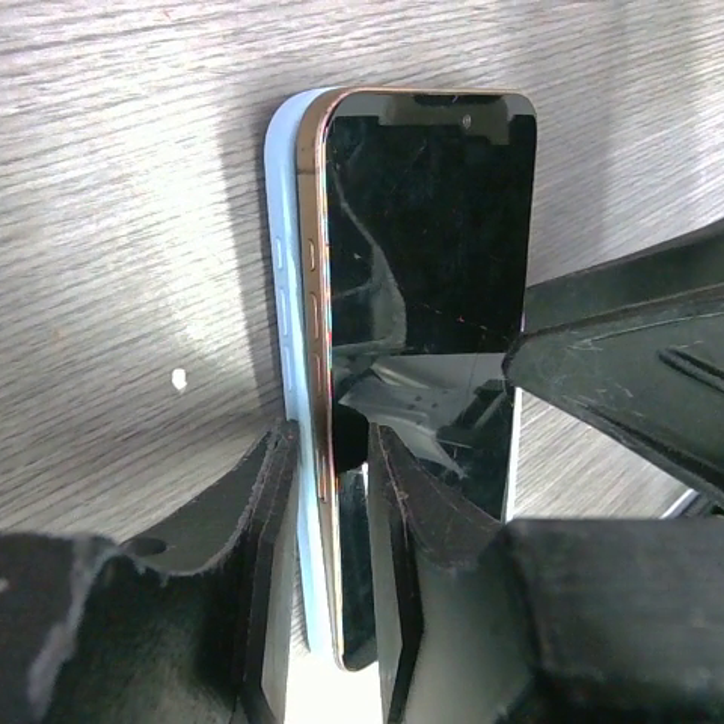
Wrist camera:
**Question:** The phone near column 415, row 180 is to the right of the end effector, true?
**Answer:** yes

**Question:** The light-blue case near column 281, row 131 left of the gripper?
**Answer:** yes

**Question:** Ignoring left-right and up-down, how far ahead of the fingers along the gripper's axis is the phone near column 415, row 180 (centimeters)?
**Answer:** The phone near column 415, row 180: 4 cm.

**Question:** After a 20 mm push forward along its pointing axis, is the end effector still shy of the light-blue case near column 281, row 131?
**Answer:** yes

